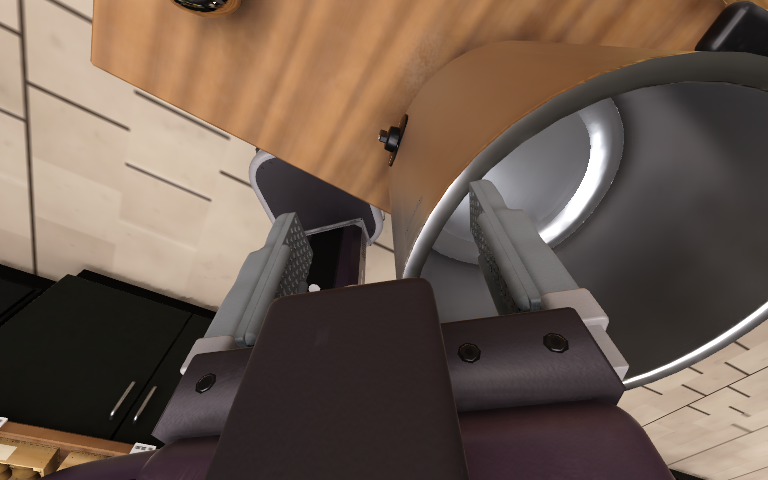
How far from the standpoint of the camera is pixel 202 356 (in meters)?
0.08

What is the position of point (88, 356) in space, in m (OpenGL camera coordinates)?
(-1.179, -0.465, -1.228)

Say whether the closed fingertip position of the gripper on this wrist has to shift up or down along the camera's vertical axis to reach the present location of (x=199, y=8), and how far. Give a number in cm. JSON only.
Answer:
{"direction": "up", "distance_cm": 23.2}

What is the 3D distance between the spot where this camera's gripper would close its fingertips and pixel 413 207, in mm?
99

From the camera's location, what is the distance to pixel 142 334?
138.5cm

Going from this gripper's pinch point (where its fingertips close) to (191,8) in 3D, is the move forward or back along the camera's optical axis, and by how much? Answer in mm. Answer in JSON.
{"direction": "forward", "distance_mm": 164}

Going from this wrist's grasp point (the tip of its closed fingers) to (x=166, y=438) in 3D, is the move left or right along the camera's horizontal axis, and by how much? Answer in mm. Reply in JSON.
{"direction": "left", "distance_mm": 47}

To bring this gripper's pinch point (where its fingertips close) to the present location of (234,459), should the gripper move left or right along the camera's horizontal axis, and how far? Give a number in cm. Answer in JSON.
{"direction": "left", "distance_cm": 1.9}

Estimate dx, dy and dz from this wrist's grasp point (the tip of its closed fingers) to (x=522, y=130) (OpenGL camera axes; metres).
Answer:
(0.079, 0.053, -0.019)

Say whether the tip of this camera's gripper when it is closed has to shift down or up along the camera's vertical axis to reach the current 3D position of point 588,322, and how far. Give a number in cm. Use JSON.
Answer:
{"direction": "down", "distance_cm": 3.0}

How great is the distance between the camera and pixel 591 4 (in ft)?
1.27

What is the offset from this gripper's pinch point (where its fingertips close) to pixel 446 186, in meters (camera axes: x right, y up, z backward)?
(0.041, 0.026, -0.048)

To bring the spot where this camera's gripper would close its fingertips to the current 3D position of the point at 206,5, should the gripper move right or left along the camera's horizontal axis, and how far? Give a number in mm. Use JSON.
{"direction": "left", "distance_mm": 185}

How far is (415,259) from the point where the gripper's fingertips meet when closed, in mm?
77

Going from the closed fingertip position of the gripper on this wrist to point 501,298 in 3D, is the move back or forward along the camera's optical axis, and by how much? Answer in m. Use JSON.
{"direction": "back", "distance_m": 0.042}

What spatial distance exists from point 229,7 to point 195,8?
3.4 centimetres

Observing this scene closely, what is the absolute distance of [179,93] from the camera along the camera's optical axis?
0.43 metres

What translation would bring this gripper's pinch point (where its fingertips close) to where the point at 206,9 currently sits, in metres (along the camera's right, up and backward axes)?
(-0.187, 0.232, -0.166)

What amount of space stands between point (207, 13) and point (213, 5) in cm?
1.3
